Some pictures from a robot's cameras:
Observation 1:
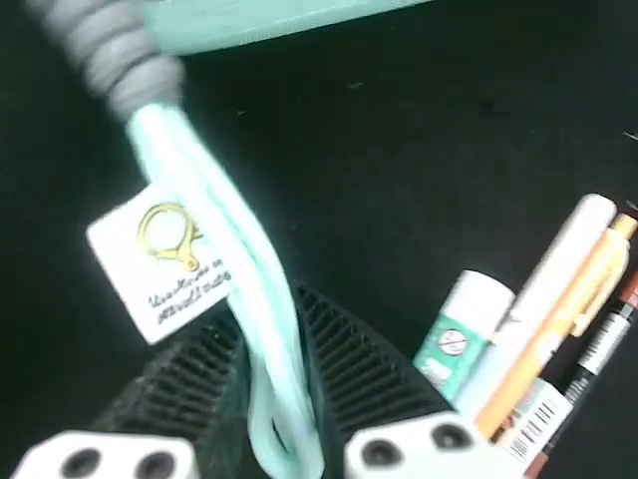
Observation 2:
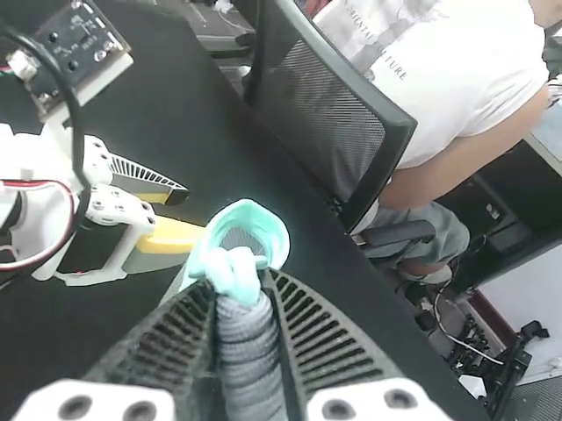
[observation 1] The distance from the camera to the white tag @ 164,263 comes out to 110mm.
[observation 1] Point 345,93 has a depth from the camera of 174mm.
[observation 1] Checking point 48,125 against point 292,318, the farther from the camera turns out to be point 48,125.
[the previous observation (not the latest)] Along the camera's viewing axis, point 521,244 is 190mm out.
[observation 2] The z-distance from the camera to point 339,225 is 542mm.
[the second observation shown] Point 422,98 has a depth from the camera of 584mm.
